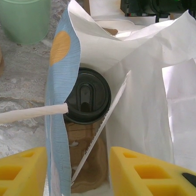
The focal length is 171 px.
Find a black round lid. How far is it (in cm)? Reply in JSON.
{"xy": [86, 95], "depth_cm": 25.1}
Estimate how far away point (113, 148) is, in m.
0.09
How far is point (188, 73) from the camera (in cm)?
15.4
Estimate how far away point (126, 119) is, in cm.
24.8
